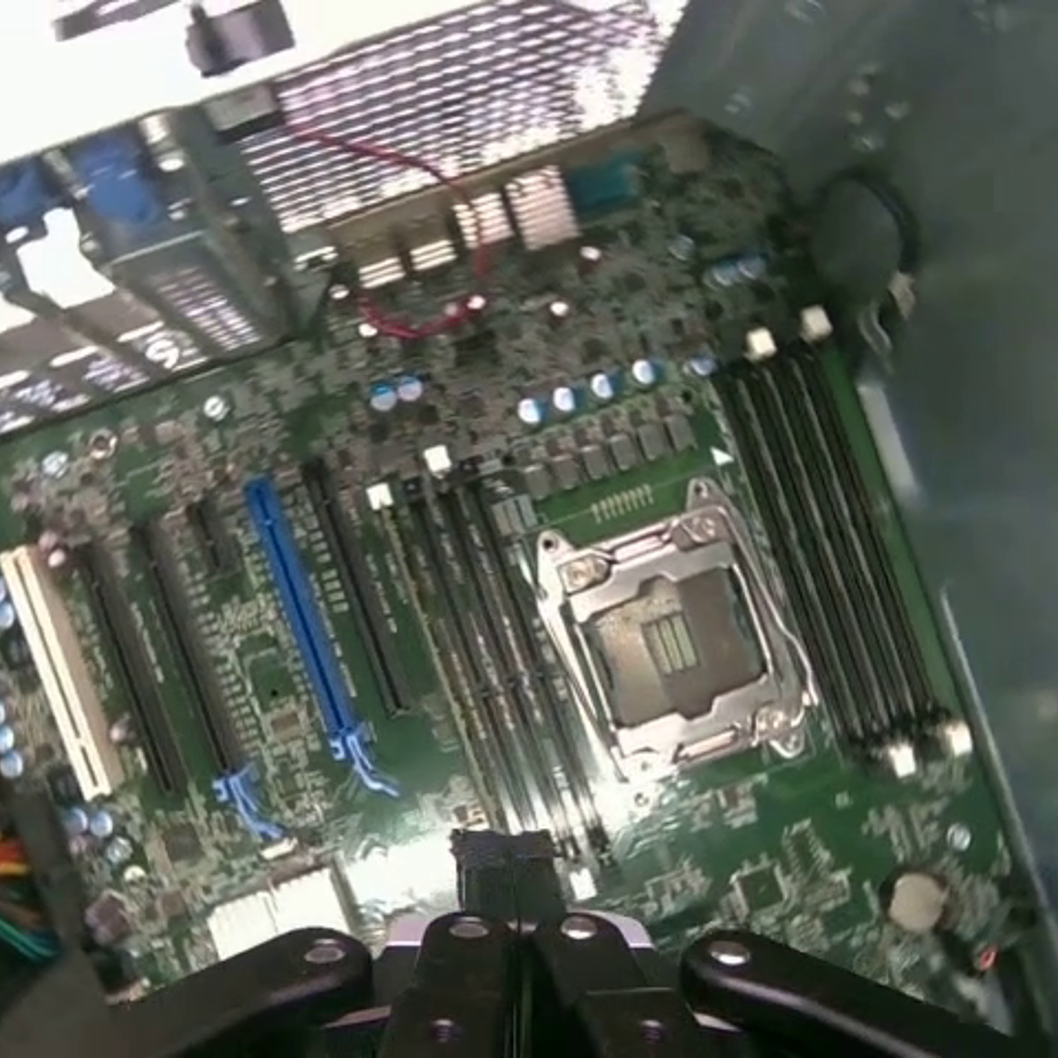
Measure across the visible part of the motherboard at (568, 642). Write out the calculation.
Real span: about 30.9 cm
Opposite edges: (63, 807), (901, 534)
Apparent span = sqrt((901 - 63)^2 + (807 - 534)^2) = 881 px
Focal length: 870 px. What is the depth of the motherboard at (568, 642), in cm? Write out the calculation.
Distance from the camera = focal length * real span / apparent span = 870 * 30.9 / 881 = 30.5 cm
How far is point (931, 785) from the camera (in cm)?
30.8
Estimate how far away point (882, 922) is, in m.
0.307
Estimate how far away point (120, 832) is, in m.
0.300
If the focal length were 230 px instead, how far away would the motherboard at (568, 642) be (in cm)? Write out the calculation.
Distance from the camera = focal length * real span / apparent span = 230 * 30.9 / 881 = 8.1 cm
